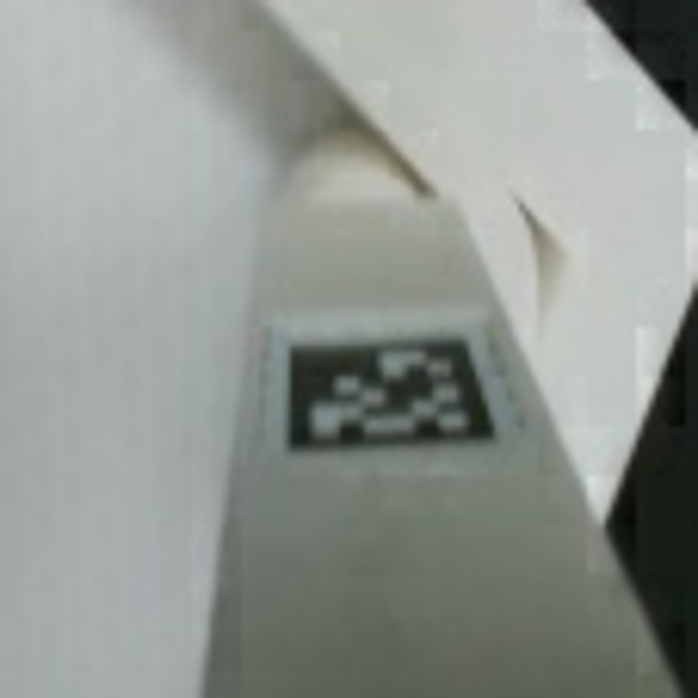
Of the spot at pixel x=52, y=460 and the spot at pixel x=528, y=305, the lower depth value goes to the spot at pixel x=528, y=305.
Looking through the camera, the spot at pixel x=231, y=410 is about 0.190 m away.
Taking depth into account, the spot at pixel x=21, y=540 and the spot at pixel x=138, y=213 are 0.044 m apart.
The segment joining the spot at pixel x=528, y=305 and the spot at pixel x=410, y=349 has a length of 0.056 m.
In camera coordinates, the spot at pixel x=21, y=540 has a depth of 0.191 m.
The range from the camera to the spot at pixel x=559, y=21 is 0.155 m.
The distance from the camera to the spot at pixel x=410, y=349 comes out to 0.110 m.
